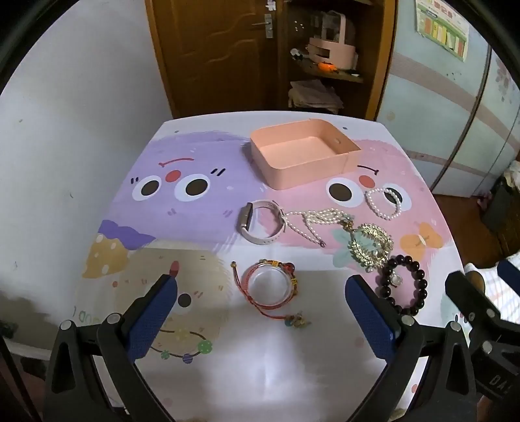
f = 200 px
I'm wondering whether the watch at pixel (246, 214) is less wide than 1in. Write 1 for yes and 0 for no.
0
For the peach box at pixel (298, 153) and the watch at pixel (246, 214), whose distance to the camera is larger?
peach box
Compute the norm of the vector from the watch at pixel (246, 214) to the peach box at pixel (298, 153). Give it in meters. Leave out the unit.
0.183
